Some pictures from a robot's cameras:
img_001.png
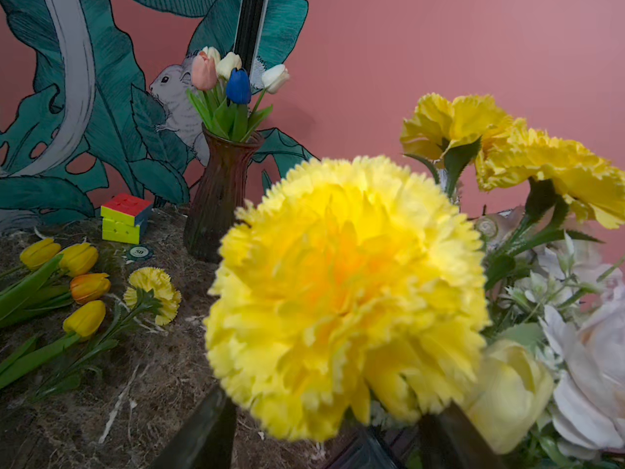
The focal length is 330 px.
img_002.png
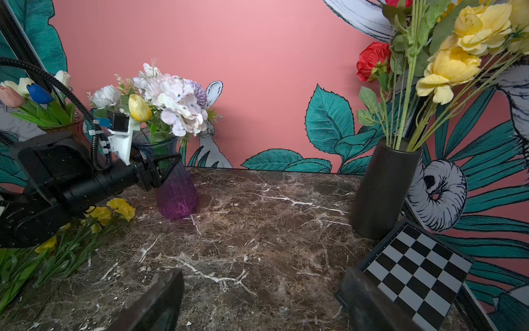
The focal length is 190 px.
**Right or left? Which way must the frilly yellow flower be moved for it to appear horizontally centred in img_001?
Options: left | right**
right

